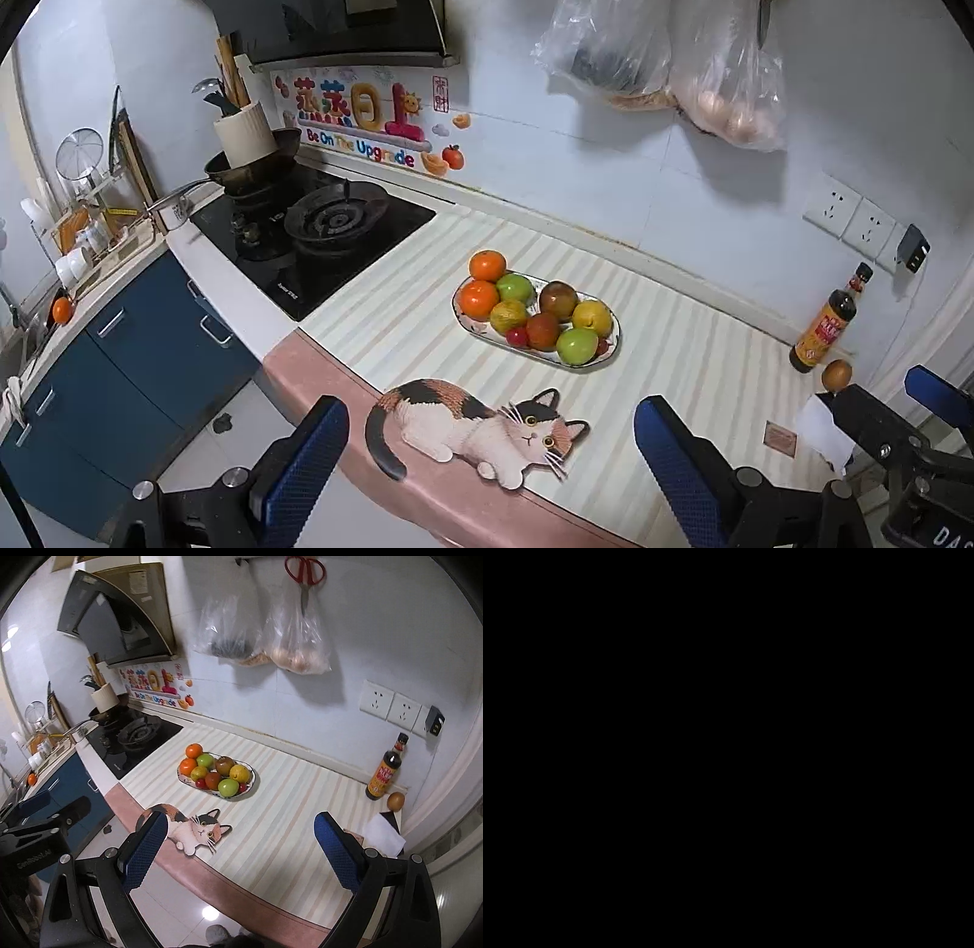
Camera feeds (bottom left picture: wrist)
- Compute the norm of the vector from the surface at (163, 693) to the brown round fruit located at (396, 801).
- 116.3 cm
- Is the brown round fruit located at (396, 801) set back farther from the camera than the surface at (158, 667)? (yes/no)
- no
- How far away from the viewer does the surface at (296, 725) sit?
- 60.5 cm
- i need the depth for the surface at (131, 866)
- 6.5 cm
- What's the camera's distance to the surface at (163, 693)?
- 92.8 cm
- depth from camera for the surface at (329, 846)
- 9.0 cm
